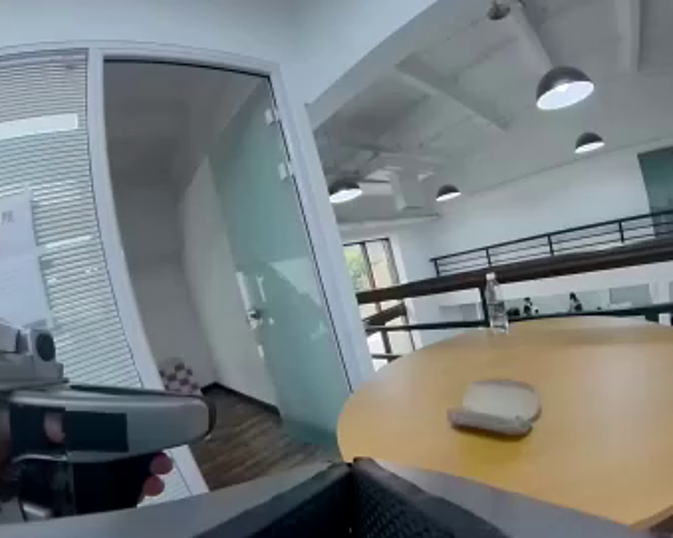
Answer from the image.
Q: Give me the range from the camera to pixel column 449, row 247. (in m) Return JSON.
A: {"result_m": 7.068}
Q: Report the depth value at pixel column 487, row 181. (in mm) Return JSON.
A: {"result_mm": 5966}
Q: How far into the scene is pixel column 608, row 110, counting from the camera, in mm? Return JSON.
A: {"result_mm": 3858}
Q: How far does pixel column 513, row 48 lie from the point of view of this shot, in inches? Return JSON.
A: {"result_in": 127.9}
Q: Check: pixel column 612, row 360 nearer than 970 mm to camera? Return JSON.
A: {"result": true}
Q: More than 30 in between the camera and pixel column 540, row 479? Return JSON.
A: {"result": false}
